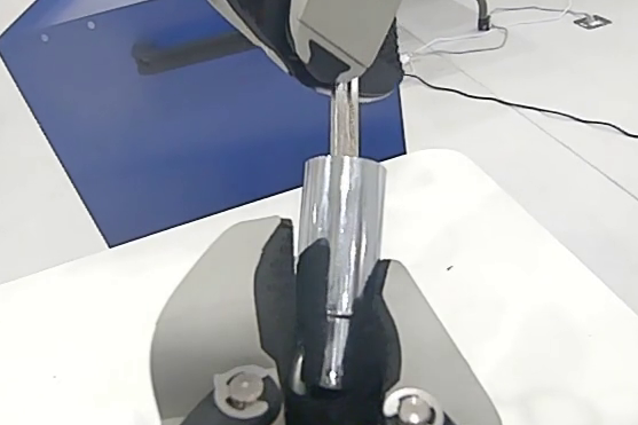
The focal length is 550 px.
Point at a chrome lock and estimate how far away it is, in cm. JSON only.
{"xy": [345, 212], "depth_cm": 12.2}
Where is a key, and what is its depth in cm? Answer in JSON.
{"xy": [345, 119], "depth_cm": 12.8}
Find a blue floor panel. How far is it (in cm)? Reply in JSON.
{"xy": [115, 52], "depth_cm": 56.0}
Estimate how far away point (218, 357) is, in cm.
9.5
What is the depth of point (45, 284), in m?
0.583
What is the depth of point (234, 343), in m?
0.096
